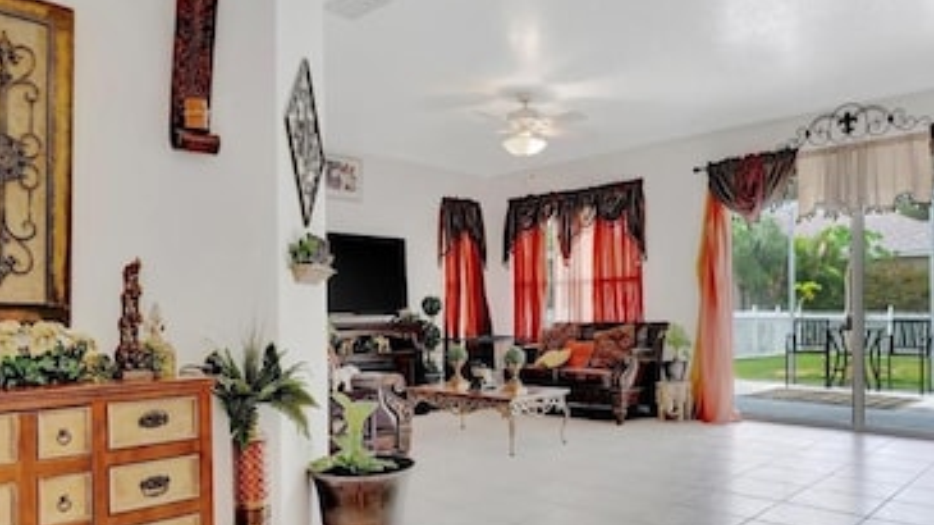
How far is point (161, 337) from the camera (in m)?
2.278
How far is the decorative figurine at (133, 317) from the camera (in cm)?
220.9
